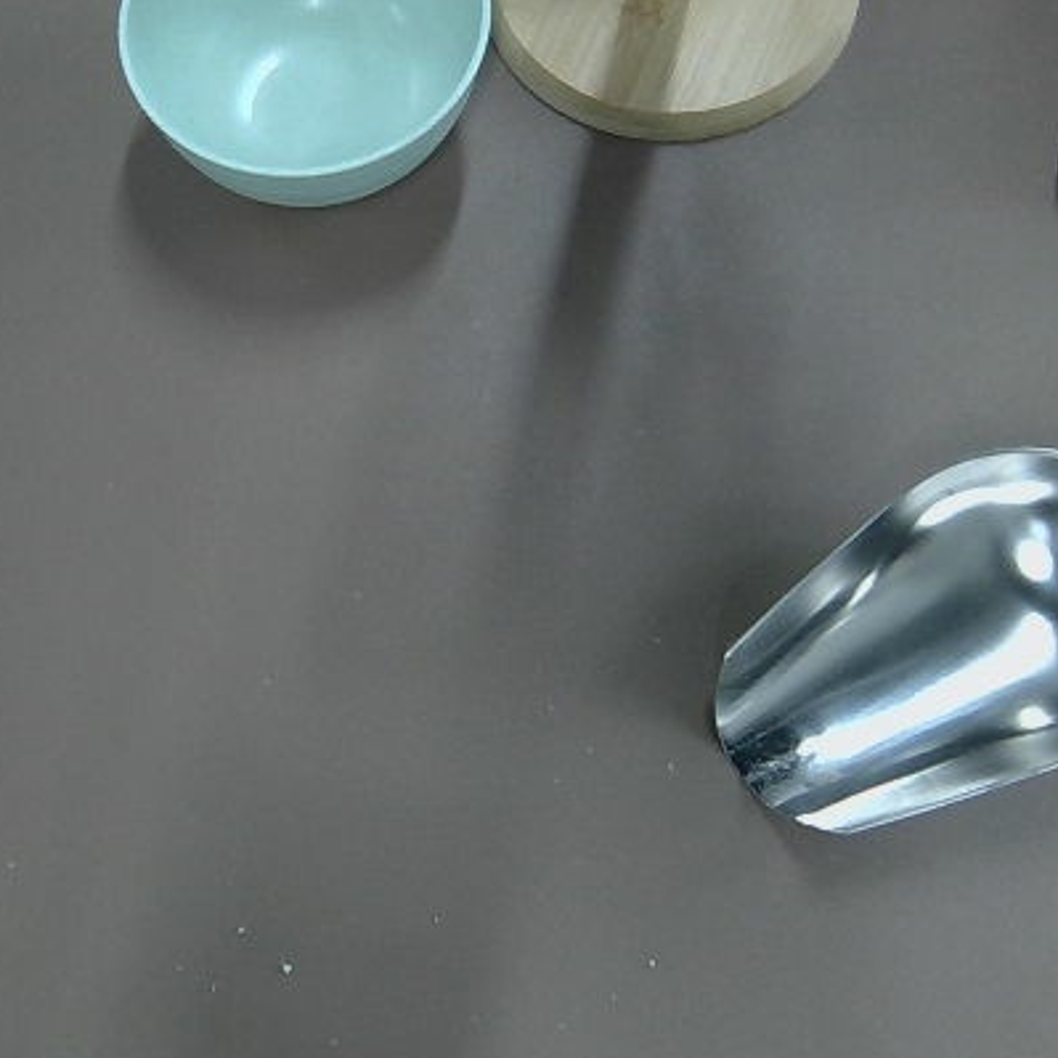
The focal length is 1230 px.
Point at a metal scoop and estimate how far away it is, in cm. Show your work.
Location: (1006, 619)
Opposite edges: (934, 476), (1039, 773)
Apparent span = √((1039 − 934)² + (773 − 476)²) = 315 px
Physical span ≈ 9.8 cm
Distance = focal length × physical span / apparent span = 1230 × 9.8 / 315 = 38.3 cm
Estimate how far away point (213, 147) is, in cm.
47.9
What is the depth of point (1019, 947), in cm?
38.9
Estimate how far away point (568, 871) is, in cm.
40.5
